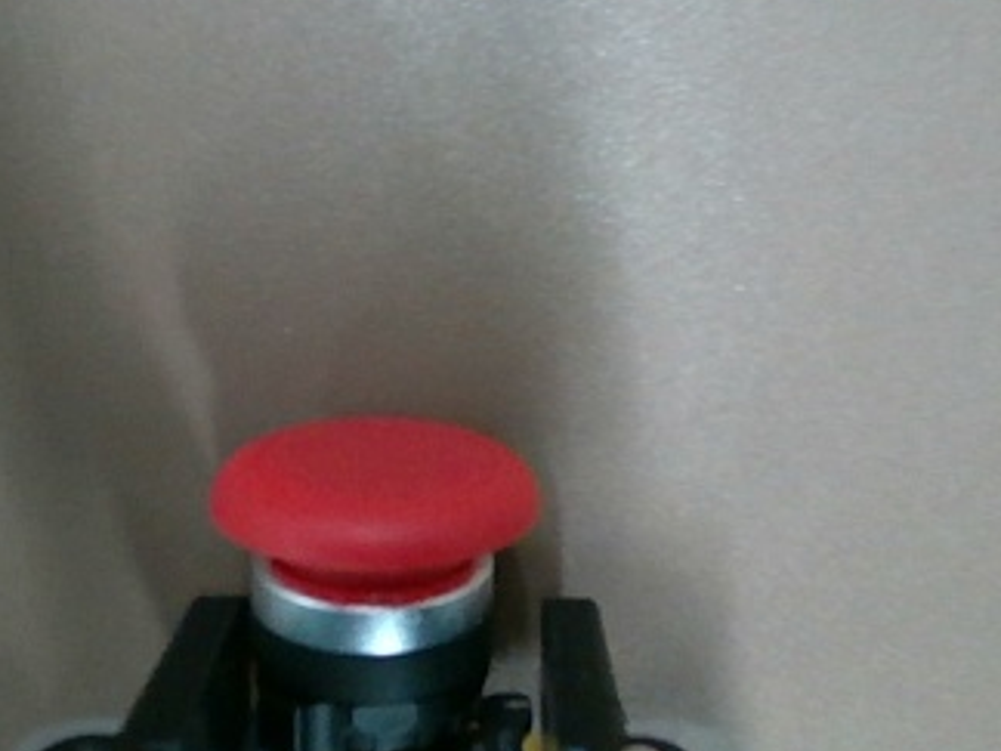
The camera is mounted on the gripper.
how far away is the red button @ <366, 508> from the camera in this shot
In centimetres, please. 13.4 centimetres
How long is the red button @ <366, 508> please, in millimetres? 38 millimetres
